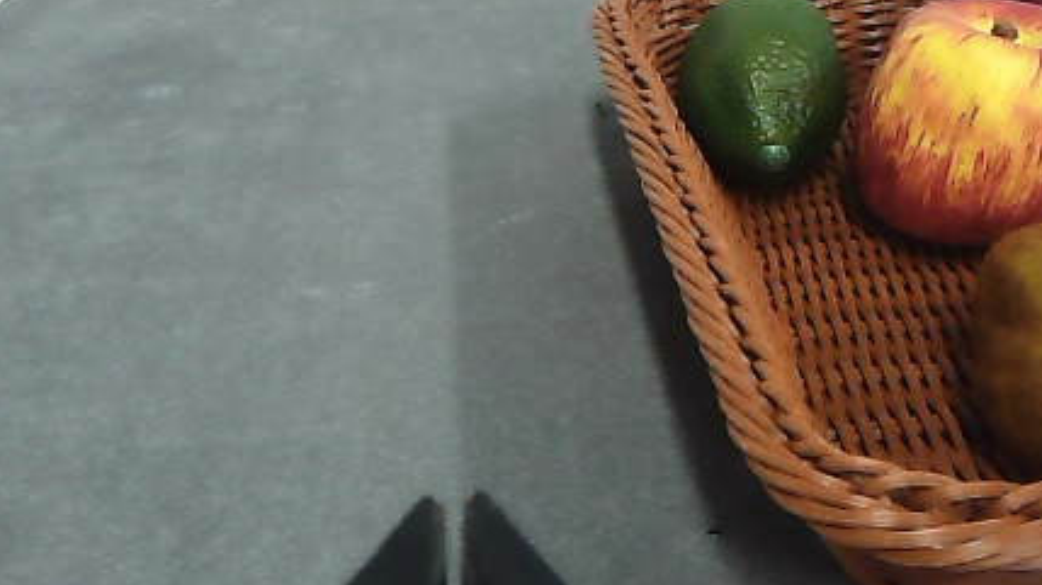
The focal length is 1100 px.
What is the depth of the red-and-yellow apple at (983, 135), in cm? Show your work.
Real size: about 7.5 cm
Edge pixels: (960, 244), (1012, 0)
Apparent size = sqrt((1012 - 960)^2 + (244 - 0)^2) = 249 px
Depth = focal length * real size / apparent size = 1100 * 7.5 / 249 = 33.1 cm
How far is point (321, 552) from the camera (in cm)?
27.6
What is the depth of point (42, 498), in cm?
30.0
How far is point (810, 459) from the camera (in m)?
0.204
